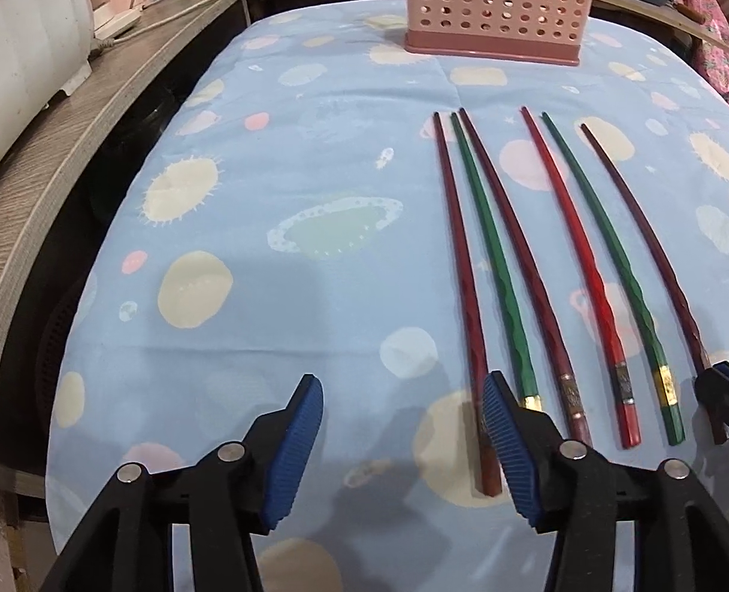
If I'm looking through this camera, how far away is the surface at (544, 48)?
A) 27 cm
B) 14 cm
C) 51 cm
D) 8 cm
A
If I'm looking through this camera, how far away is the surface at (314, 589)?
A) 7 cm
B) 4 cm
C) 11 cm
C
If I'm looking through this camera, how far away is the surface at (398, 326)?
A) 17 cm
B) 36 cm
A
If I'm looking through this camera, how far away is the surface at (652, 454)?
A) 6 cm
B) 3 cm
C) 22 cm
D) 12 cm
D
